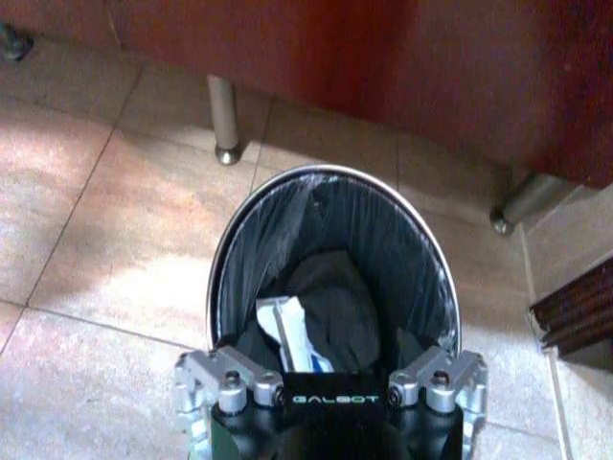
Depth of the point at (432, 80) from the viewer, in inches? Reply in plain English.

Relative to the camera, the point at (432, 80) sits at a depth of 16.7 inches.

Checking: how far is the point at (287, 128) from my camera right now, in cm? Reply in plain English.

Looking through the camera, the point at (287, 128) is about 72.1 centimeters away.

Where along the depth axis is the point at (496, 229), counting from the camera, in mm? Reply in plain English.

The distance from the camera to the point at (496, 229) is 690 millimeters.

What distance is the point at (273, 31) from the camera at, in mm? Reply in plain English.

The point at (273, 31) has a depth from the camera of 414 millimeters.

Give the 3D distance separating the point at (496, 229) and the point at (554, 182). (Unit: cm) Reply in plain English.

The straight-line distance between the point at (496, 229) and the point at (554, 182) is 13.7 centimeters.

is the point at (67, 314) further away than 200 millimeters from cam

Yes

